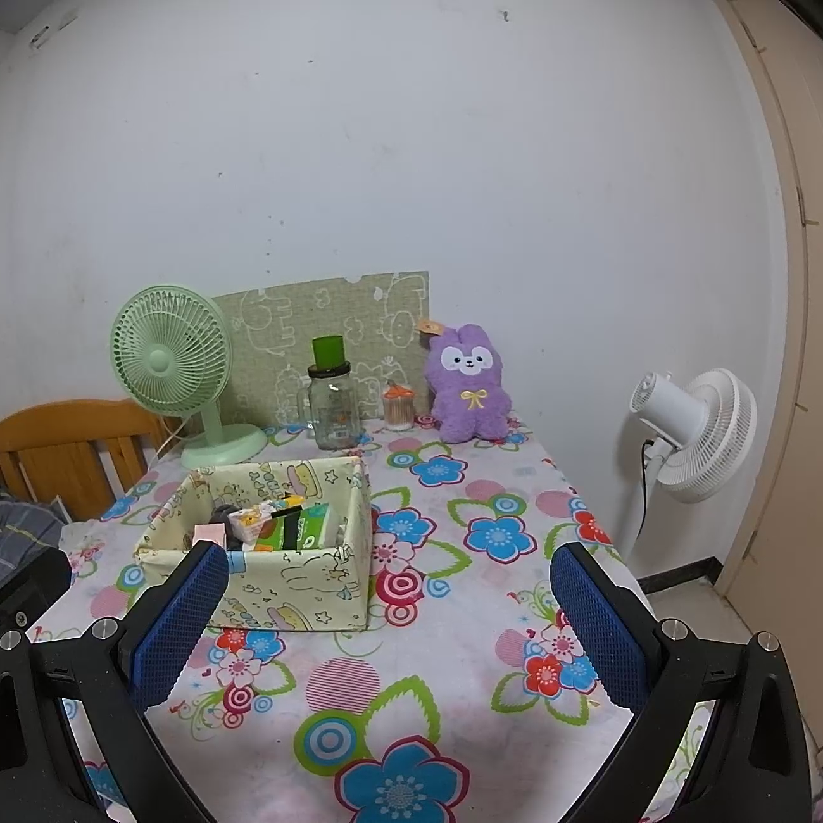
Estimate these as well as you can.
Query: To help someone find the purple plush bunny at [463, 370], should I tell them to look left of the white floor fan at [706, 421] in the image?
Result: Yes.
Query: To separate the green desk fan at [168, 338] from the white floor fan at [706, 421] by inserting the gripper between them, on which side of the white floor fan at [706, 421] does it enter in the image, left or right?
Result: Left.
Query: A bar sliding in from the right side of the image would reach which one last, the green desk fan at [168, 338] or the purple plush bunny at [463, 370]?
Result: The green desk fan.
